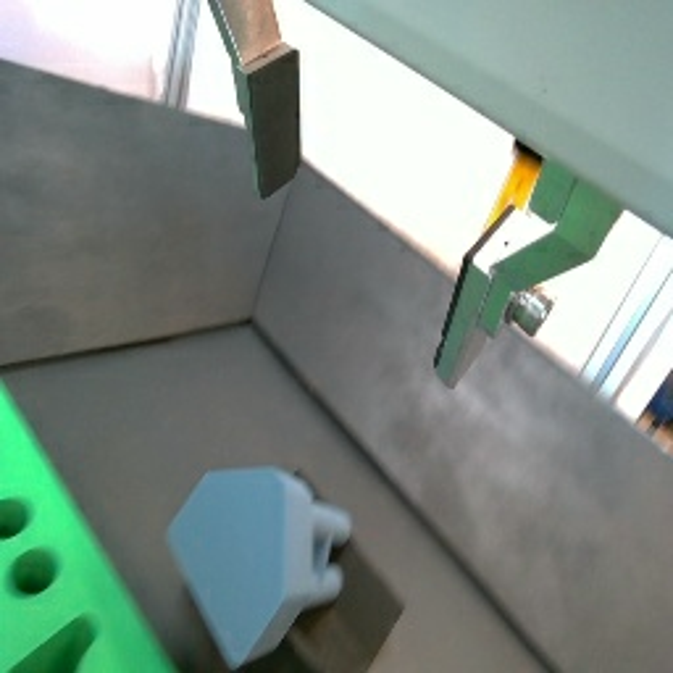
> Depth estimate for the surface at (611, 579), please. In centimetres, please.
37.8
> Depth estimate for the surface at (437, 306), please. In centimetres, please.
51.2
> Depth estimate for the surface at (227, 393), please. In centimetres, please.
45.0
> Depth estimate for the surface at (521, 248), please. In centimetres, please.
9.4
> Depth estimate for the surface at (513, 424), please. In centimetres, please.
44.4
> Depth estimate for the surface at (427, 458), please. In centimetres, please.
44.7
